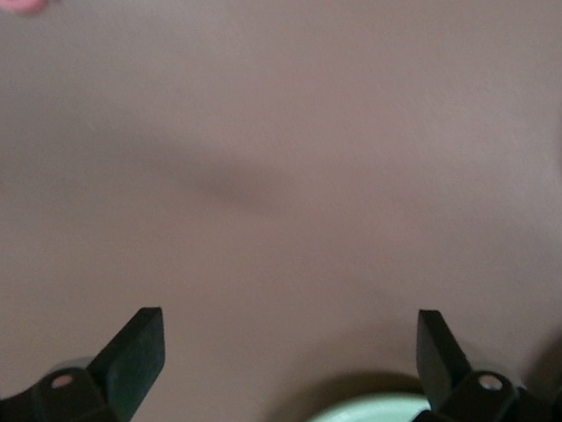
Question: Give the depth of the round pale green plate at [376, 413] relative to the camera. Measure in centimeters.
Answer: It's about 31.2 cm away.

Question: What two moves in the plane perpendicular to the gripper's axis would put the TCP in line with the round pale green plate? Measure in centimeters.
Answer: About 5.3 cm to the right and 12.7 cm down.

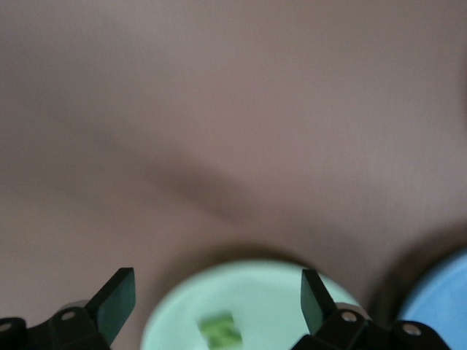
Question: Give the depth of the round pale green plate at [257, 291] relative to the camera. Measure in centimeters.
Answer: It's about 24.2 cm away.

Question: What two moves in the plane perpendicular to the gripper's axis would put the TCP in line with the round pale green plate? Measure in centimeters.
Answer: About 2.9 cm to the right and 4.2 cm down.

